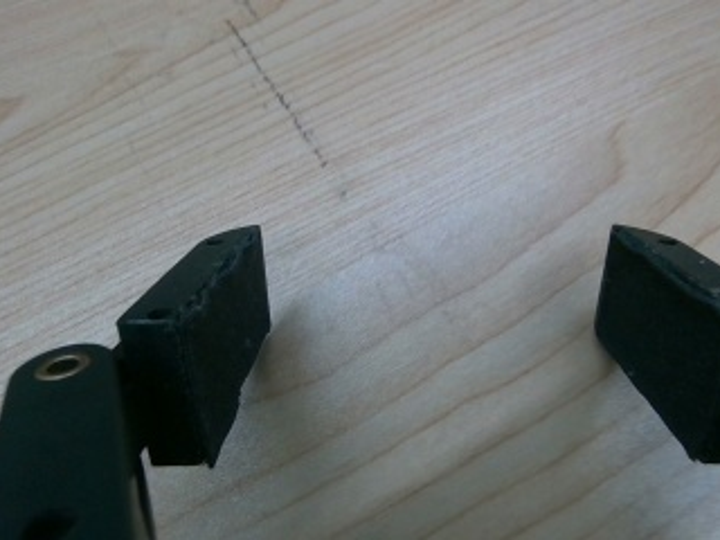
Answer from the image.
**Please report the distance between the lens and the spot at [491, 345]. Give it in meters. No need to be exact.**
0.10 meters

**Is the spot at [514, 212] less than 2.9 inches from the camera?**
No

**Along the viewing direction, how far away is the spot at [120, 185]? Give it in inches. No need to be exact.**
5 inches

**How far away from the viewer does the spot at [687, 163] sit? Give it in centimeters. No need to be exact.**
12 centimeters

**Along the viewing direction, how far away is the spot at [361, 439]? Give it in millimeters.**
99 millimeters

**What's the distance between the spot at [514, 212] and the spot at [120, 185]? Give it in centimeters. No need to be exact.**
10 centimeters

